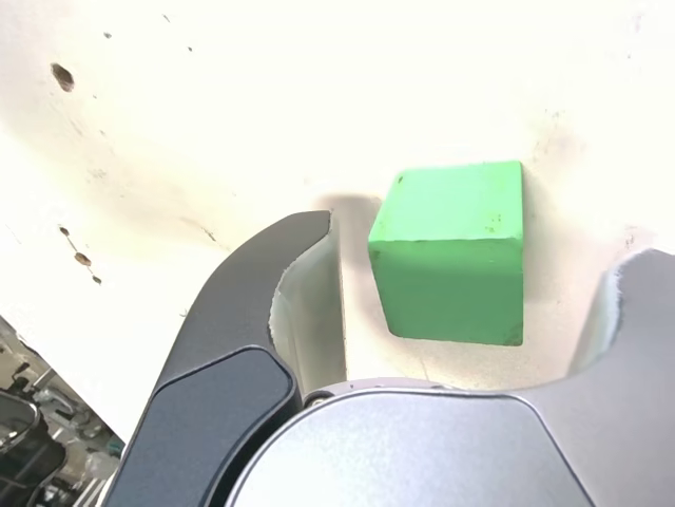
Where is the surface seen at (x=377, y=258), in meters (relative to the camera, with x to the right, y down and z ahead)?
(0.011, 0.001, 0.109)

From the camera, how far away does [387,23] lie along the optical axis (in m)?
0.114

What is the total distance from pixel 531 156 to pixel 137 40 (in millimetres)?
136

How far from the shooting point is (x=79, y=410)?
277.1cm

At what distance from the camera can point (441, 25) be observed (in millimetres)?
110

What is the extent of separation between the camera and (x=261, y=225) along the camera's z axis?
0.586 feet

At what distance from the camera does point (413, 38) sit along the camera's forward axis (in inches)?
4.48

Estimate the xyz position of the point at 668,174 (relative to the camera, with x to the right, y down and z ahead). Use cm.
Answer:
(9.4, -2.2, 11.5)

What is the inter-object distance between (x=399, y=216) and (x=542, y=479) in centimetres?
7.4

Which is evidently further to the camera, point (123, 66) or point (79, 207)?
point (79, 207)

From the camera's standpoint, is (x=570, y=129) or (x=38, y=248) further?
(x=38, y=248)

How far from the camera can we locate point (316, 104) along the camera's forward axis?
13.5 centimetres

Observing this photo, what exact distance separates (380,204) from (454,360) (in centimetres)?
8.9

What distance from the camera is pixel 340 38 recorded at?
12.0cm

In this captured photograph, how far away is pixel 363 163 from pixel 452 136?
0.032 meters

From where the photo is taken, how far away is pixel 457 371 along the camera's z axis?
0.198m

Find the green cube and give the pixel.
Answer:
[452,250]
